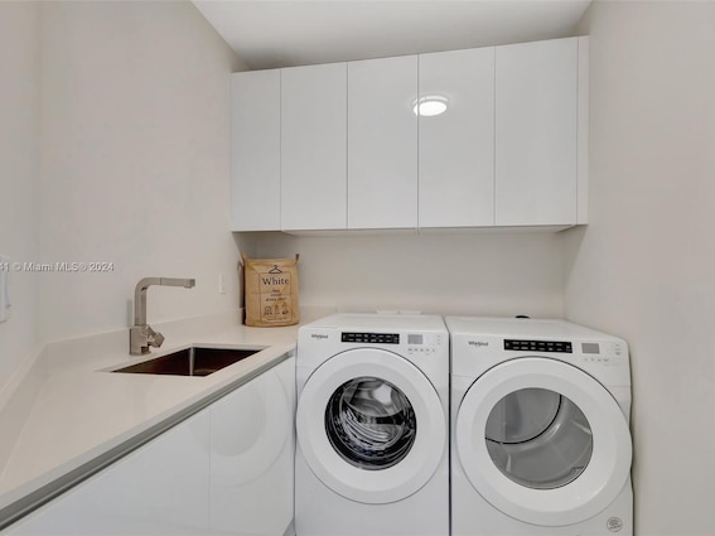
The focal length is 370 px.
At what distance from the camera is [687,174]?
1.08 m

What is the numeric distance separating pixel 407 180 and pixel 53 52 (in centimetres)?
146

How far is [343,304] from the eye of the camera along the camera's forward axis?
7.85 ft

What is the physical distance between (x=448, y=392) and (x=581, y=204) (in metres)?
1.11

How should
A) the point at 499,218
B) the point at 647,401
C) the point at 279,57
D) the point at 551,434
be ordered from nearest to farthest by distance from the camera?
1. the point at 647,401
2. the point at 551,434
3. the point at 499,218
4. the point at 279,57

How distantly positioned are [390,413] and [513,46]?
6.13ft

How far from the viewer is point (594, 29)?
5.67ft

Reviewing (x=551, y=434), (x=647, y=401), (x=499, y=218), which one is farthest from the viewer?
(x=499, y=218)

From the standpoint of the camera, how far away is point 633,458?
4.60 ft

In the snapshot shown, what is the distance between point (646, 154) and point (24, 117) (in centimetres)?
188

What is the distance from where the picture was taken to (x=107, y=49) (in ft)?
4.16

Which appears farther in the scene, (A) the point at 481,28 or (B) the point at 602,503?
(A) the point at 481,28

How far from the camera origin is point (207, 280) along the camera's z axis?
1911 mm

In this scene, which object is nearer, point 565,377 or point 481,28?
point 565,377

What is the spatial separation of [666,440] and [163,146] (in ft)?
6.98

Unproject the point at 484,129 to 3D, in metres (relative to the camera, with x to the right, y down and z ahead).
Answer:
(0.64, -0.70, 1.88)

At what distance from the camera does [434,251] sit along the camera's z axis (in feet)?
7.60

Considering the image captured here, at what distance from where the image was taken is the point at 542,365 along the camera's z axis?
4.72 feet

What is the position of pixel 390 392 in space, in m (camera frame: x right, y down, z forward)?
(0.15, 0.56, 1.67)

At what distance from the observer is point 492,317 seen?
222 centimetres

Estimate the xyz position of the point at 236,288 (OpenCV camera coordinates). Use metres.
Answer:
(-0.72, 0.12, 2.22)

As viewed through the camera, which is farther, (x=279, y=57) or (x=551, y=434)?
(x=279, y=57)

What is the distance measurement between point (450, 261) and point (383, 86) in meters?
1.07
